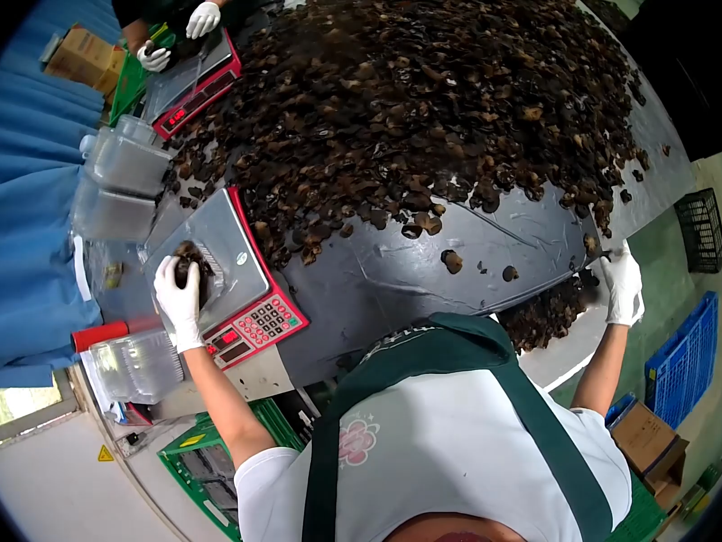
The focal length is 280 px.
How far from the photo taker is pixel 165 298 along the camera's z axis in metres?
0.39

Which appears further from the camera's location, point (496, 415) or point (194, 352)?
point (194, 352)

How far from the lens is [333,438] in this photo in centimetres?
23.2

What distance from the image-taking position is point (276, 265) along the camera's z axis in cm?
53.4

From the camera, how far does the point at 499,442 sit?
0.18 metres

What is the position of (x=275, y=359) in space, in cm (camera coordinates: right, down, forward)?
(-18.3, 18.6, 54.9)

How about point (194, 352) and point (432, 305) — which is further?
point (432, 305)

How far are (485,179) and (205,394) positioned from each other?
0.62 m

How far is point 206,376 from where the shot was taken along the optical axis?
0.37 meters

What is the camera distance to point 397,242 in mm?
506

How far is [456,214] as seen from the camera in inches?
19.27

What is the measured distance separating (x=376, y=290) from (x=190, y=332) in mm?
341

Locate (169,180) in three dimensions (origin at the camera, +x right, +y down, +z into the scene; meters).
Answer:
(-0.512, -0.245, 0.586)

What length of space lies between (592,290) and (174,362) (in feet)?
4.74

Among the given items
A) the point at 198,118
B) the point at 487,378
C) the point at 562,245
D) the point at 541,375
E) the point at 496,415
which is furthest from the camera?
the point at 541,375

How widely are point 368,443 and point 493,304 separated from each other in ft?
1.19

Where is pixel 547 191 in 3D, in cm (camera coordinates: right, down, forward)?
(37.3, -16.1, 44.8)

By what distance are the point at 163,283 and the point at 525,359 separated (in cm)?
105.4

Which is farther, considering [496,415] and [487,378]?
[487,378]

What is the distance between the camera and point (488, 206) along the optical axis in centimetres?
47.0

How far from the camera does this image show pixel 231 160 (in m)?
0.56

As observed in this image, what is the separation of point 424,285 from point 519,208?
0.24 meters

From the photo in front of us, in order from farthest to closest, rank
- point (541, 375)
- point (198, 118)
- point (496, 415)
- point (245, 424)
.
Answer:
point (541, 375), point (198, 118), point (245, 424), point (496, 415)
